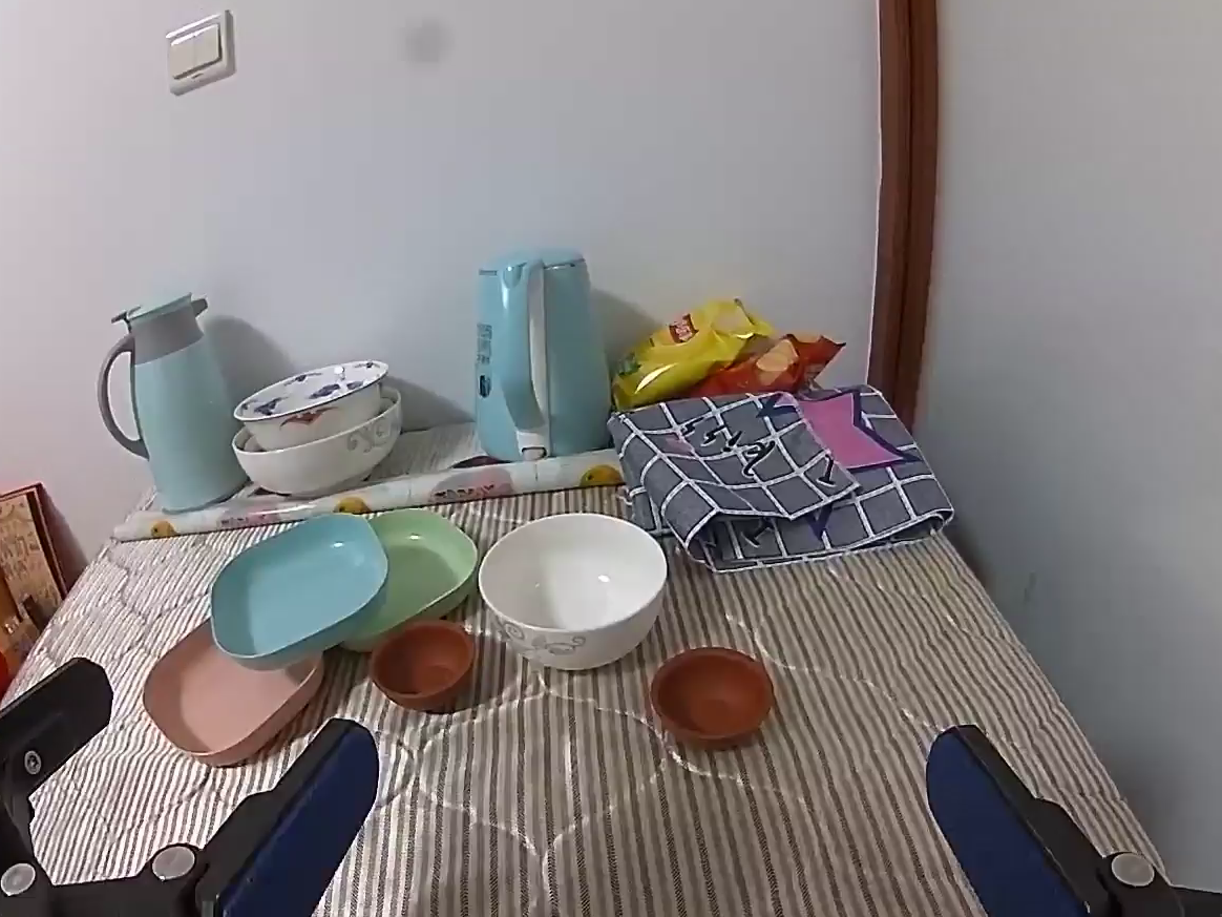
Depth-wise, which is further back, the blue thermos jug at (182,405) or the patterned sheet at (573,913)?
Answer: The blue thermos jug is further away.
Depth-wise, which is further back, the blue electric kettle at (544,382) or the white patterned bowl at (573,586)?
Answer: The blue electric kettle is further away.
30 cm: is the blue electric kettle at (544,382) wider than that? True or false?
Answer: false
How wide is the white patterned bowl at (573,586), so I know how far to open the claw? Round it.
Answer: Around 12 cm, I'd say.
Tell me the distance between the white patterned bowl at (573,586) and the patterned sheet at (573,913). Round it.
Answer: My estimate is 23 cm.
